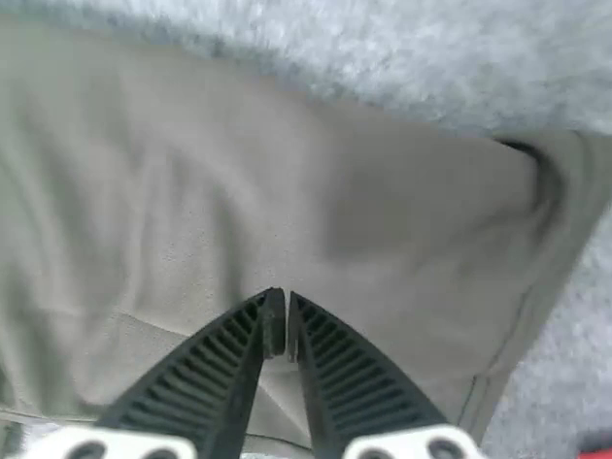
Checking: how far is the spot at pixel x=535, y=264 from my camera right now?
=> 14.7 centimetres
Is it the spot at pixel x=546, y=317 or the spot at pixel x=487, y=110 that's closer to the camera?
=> the spot at pixel x=487, y=110
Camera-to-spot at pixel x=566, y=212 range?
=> 13.9 centimetres
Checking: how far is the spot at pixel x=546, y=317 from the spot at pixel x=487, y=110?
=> 8.3 centimetres
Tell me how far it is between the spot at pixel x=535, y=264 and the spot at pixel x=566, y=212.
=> 2.0 centimetres
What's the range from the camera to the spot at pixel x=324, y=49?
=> 13.6 centimetres
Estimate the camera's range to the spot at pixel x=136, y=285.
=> 16.1 centimetres
